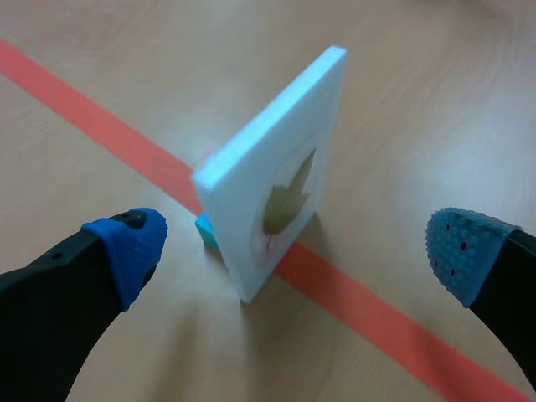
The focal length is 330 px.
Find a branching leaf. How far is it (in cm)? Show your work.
Position in the image: (286, 203)
Edges: (264, 233), (314, 154)
Size in pixels = √((314 − 264)² + (233 − 154)²) = 93 px
Real size ≈ 3.2 cm
Depth = focal length × real size ÷ size in pixels = 330 × 3.2 ÷ 93 = 11.4 cm
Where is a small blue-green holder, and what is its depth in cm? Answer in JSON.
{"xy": [199, 224], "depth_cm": 14.1}
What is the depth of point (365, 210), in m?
0.168
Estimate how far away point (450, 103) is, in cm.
20.4
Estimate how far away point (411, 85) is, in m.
0.211
